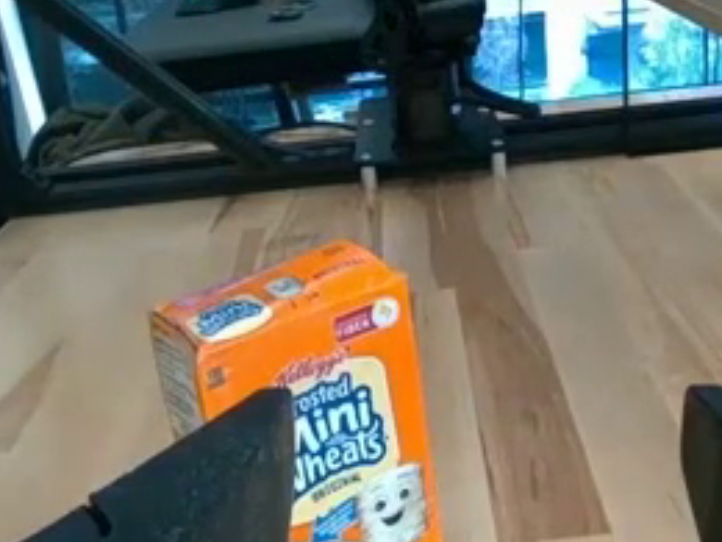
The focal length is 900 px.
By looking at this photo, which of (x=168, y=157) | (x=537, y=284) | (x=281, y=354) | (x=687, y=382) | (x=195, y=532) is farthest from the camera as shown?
(x=168, y=157)

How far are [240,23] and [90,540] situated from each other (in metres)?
1.205

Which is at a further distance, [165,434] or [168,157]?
[168,157]

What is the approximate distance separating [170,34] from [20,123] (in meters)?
0.440

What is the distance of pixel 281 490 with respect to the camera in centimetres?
9.9

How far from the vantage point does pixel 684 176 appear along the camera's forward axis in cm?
68.1

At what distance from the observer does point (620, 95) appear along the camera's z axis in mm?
813

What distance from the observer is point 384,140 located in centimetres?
77.3

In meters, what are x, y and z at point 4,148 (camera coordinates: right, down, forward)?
(-0.291, -0.101, 0.758)

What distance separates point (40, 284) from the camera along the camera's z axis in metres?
0.638

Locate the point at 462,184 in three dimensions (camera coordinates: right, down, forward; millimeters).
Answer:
(83, -69, 721)

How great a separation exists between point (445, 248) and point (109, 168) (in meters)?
0.353

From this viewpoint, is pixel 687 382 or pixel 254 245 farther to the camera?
pixel 254 245

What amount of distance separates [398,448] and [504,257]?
30.5 cm

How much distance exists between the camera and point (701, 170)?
0.690 meters

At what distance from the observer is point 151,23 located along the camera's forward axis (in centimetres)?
129.5

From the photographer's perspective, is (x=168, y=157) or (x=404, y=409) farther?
(x=168, y=157)

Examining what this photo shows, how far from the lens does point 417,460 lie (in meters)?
0.306

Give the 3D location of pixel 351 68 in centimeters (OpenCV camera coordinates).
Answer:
(-0.9, -24.7, 110.2)

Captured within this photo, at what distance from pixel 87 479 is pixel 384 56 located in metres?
0.426

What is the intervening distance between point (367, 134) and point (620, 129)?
216 mm

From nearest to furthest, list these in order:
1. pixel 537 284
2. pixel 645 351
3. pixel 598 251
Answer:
pixel 645 351 → pixel 537 284 → pixel 598 251

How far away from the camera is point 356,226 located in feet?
2.204
